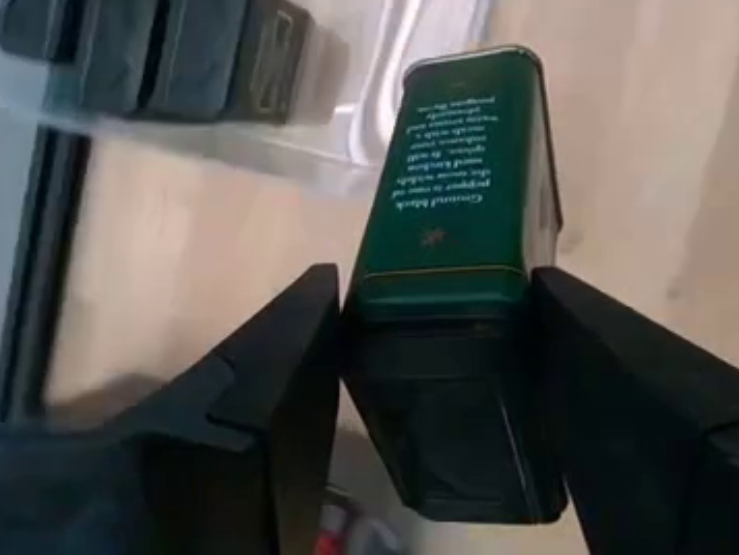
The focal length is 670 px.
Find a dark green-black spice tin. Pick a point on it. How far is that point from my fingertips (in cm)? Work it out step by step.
Where the fingertips would meet: pixel (436, 306), depth ≈ 11.0 cm
Dark green-black spice tin: pixel (462, 226), depth ≈ 10.4 cm
Ahead = object depth − fingertip depth = 10.4 − 11.0 = -0.6 cm
Right of the fingertips ≈ 0.4 cm
Down from the fingertips ≈ -1.3 cm
Straight-line distance = √(ahead² + right² + down²) = √((-0.6)² + 0.4² + (-1.3)²) = 1.5 cm
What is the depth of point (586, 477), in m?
0.084
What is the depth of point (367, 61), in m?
0.324
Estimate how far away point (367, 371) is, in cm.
9.9
